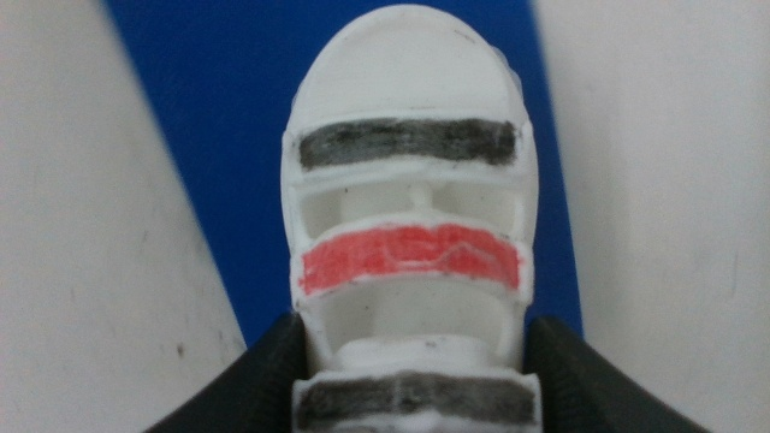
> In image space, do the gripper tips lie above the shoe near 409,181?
No.
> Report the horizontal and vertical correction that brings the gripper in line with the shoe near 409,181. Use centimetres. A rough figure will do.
Approximately 0 centimeters left and 4 centimeters up.
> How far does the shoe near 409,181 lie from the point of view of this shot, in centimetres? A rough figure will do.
Approximately 9 centimeters.
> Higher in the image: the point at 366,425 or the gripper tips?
In the image, the gripper tips appear higher than the point at 366,425.
